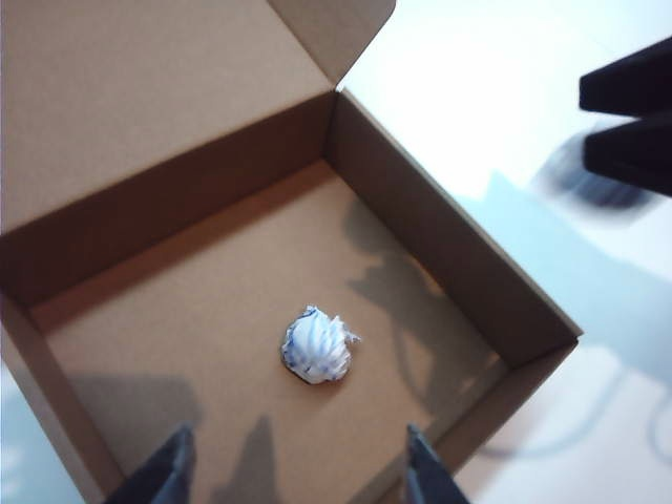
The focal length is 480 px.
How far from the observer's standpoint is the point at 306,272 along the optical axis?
283mm

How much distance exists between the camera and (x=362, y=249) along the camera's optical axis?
0.978ft

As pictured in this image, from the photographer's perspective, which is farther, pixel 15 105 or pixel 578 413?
pixel 578 413

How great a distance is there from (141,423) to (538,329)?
0.203 metres

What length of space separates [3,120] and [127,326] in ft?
0.367

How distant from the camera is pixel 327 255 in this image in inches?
11.45

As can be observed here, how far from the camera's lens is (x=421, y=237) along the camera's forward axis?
28.8 cm

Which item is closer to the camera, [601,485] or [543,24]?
[601,485]

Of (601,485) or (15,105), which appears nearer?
(15,105)

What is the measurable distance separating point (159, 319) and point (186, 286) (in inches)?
0.90

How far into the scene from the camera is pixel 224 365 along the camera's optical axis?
0.249 metres

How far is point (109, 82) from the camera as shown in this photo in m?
0.238

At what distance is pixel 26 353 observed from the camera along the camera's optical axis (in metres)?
0.189

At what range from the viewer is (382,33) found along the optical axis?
0.395 meters

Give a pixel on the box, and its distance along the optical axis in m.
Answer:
[316, 138], 0.302 m

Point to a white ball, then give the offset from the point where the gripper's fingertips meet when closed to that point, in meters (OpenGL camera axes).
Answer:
(317, 348), offset (-0.004, -0.009, -0.143)

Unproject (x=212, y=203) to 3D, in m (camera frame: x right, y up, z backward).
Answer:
(-0.079, 0.030, -0.284)

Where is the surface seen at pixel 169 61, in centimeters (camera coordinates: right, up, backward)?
(-9.2, 10.1, -25.2)

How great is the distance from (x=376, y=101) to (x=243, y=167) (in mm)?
134
